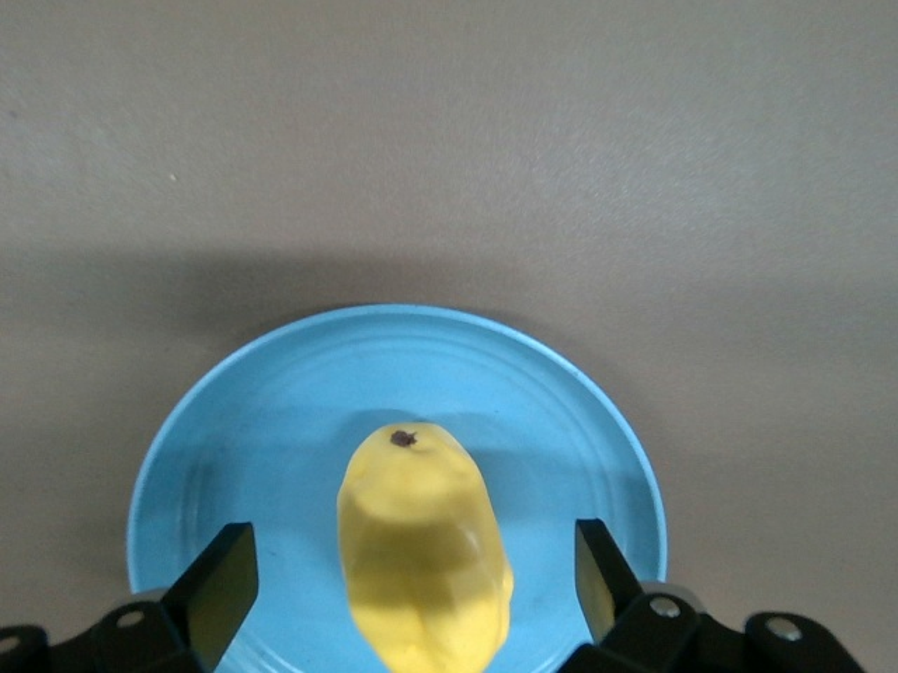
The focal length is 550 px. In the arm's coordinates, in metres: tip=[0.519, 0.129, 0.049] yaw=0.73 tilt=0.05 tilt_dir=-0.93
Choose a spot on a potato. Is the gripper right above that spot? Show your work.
Potato: at (423, 539)
Going straight down, the gripper lands at: (416, 536)
Gap right in the picture ~ 0.002 m
Gap up in the picture ~ 0.006 m
Picture right, in the arm's axes = (cos(yaw), sin(yaw)) = (cos(0.73), sin(0.73)) = (0.745, 0.667)
Picture up, in the arm's axes = (-sin(yaw), cos(yaw)) = (-0.667, 0.745)
Move = gap right * picture right + gap up * picture up = 0.002 * (0.745, 0.667) + 0.006 * (-0.667, 0.745) = (-0.003, 0.006) m
Target = tip + move = (0.519, 0.129) + (-0.003, 0.006) = (0.516, 0.135) m
Length of the move = sqrt((-0.003)**2 + 0.006**2) = 0.007 m
Lined up (within 0.02 m)? 0.007 < 0.02, so yes
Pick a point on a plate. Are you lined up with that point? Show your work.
Plate: at (254, 436)
Going straight down, the gripper lands at: (416, 536)
Gap right in the picture ~ -0.063 m
Gap up in the picture ~ 0.018 m
Picture right, in the arm's axes = (cos(yaw), sin(yaw)) = (cos(0.73), sin(0.73)) = (0.745, 0.667)
Picture up, in the arm's axes = (-sin(yaw), cos(yaw)) = (-0.667, 0.745)
Move = gap right * picture right + gap up * picture up = -0.063 * (0.745, 0.667) + 0.018 * (-0.667, 0.745) = (-0.059, -0.029) m
Target = tip + move = (0.519, 0.129) + (-0.059, -0.029) = (0.460, 0.100) m
Length of the move = sqrt((-0.059)**2 + (-0.029)**2) = 0.066 m
Lined up (within 0.02 m)? 0.066 >= 0.02, so no
